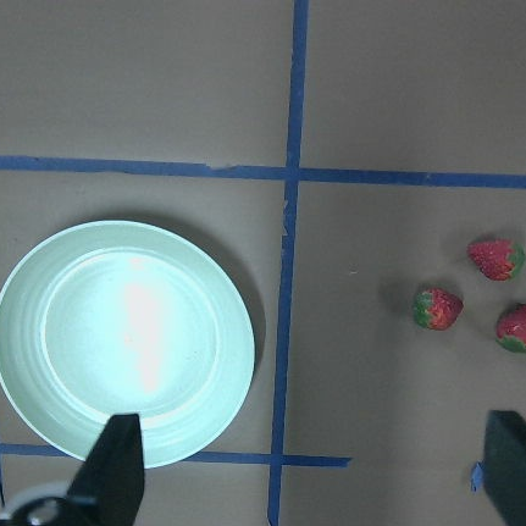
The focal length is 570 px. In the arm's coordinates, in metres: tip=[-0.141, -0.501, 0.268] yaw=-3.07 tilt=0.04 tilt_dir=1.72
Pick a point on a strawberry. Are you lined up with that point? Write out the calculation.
Strawberry: at (498, 259)
Going straight down, the gripper lands at: (292, 248)
Offset right in the image ≈ 0.145 m
Offset up in the image ≈ -0.005 m
Image right, in the arm's axes = (cos(yaw), sin(yaw)) = (cos(-3.07), sin(-3.07)) = (-0.997, -0.072)
Image up, in the arm's axes = (-sin(yaw), cos(yaw)) = (0.072, -0.997)
Move = offset right * image right + offset up * image up = 0.145 * (-0.997, -0.072) + (-0.005) * (0.072, -0.997) = (-0.145, -0.005) m
Target = tip + move = (-0.141, -0.501) + (-0.145, -0.005) = (-0.286, -0.506) m
Distance to move = sqrt((-0.145)^2 + (-0.005)^2) = 0.145 m
Lined up (within 0.02 m)? 0.145 >= 0.02, so no
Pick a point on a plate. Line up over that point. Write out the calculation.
Plate: at (118, 320)
Going straight down, the gripper lands at: (292, 248)
Offset right in the image ≈ -0.135 m
Offset up in the image ≈ -0.052 m
Image right, in the arm's axes = (cos(yaw), sin(yaw)) = (cos(-3.07), sin(-3.07)) = (-0.997, -0.072)
Image up, in the arm's axes = (-sin(yaw), cos(yaw)) = (0.072, -0.997)
Move = offset right * image right + offset up * image up = -0.135 * (-0.997, -0.072) + (-0.052) * (0.072, -0.997) = (0.131, 0.062) m
Target = tip + move = (-0.141, -0.501) + (0.131, 0.062) = (-0.010, -0.439) m
Distance to move = sqrt(0.131^2 + 0.062^2) = 0.145 m
Lined up already (within 0.02 m)? 0.145 >= 0.02, so no
